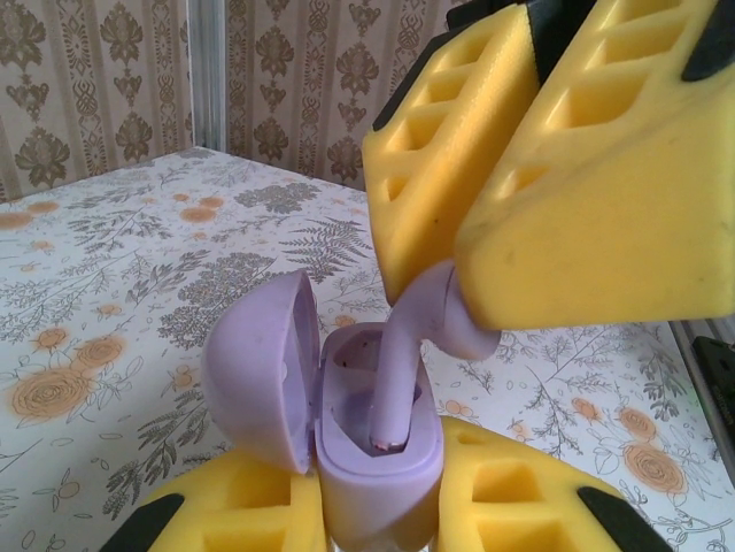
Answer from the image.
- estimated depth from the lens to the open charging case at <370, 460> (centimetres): 6.4
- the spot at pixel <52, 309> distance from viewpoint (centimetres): 34.7
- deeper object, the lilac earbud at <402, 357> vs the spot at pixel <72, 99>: spot at pixel <72, 99>
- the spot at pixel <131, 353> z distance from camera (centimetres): 32.0
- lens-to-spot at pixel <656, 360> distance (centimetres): 41.0
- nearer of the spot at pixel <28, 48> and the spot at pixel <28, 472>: spot at pixel <28, 472>
